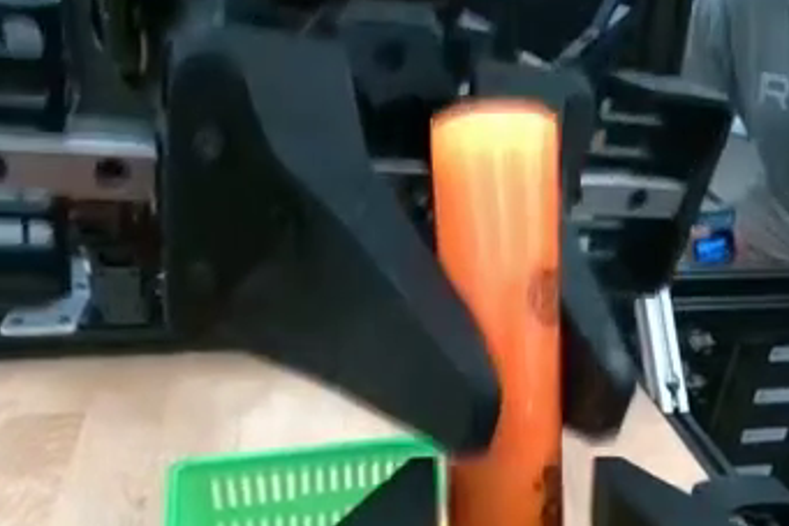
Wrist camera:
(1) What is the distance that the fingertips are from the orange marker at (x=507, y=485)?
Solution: roughly 10 millimeters
